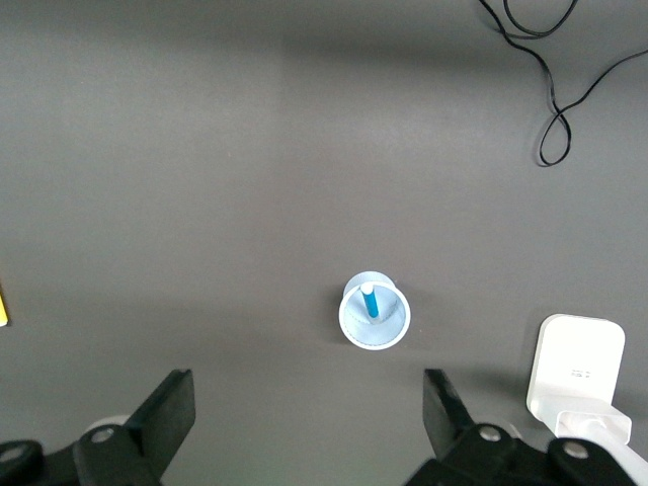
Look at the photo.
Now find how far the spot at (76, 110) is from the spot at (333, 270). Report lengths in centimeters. 44.9 cm
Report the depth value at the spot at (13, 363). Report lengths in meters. 0.632 m
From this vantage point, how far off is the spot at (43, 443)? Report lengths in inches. 25.5 in
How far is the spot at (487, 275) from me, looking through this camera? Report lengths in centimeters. 58.0 cm
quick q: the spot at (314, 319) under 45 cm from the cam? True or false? false
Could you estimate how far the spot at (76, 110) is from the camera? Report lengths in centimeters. 57.5 cm
